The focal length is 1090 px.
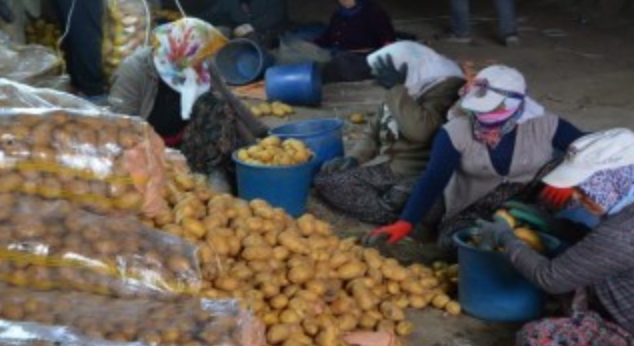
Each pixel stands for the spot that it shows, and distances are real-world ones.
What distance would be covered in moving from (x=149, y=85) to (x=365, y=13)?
2720mm

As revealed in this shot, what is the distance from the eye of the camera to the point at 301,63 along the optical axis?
8.27m

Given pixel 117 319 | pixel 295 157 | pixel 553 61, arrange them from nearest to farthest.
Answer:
pixel 117 319
pixel 295 157
pixel 553 61

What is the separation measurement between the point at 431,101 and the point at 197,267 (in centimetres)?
235

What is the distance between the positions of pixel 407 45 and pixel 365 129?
1133 mm

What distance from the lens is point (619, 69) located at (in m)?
8.90

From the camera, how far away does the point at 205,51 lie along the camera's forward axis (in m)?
6.35

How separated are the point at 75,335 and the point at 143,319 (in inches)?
12.2

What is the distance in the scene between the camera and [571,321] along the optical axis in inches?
146

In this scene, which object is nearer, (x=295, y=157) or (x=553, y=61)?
(x=295, y=157)

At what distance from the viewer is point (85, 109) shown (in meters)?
4.33

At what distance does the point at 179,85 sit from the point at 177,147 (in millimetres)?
364

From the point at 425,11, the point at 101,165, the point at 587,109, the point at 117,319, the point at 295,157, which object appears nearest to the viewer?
the point at 117,319

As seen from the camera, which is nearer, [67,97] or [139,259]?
[139,259]

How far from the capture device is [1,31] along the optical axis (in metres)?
7.73

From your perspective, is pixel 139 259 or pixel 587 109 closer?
pixel 139 259

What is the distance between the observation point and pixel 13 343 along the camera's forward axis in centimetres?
275

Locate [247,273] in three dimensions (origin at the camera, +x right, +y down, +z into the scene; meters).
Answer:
(-0.26, 0.38, 4.11)

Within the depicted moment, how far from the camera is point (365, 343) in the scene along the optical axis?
3.96m

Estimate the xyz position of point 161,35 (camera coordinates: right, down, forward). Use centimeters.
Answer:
(-91, -81, 630)

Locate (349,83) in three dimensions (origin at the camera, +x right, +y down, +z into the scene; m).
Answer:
(0.25, -0.72, 8.63)

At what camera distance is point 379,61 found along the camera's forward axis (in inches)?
252

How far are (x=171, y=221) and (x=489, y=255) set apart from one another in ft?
4.02
